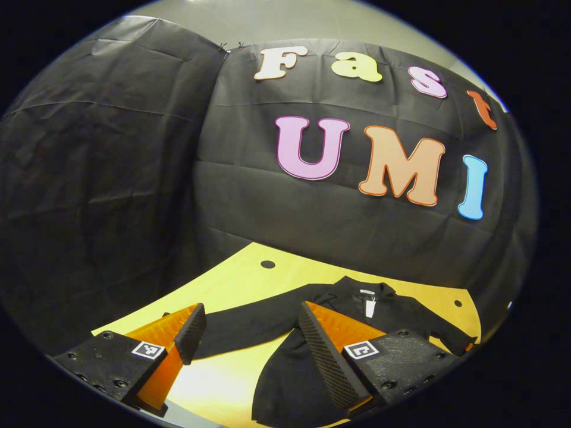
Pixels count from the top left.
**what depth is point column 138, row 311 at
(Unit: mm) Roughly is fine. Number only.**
271

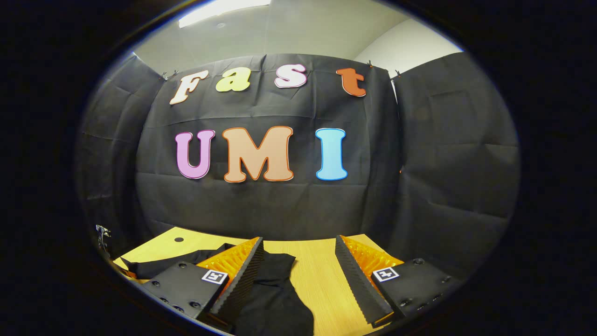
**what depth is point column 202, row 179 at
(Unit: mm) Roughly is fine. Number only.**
697

